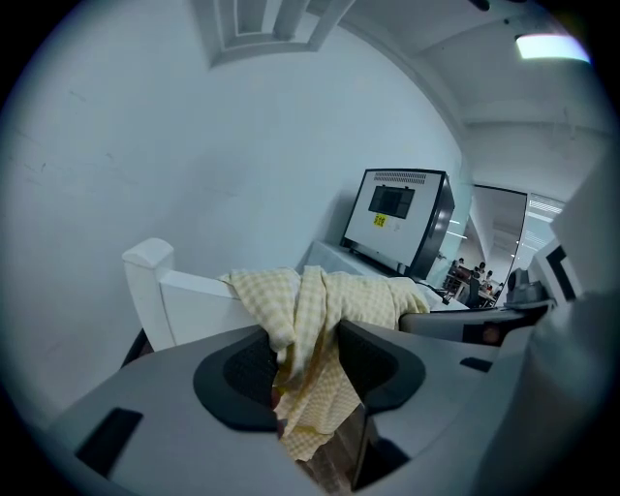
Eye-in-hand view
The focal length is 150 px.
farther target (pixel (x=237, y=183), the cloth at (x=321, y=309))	Pixel (x=237, y=183).
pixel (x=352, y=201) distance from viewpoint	921 mm.
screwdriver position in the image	Not in view.
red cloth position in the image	Not in this picture.
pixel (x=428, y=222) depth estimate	459 mm.
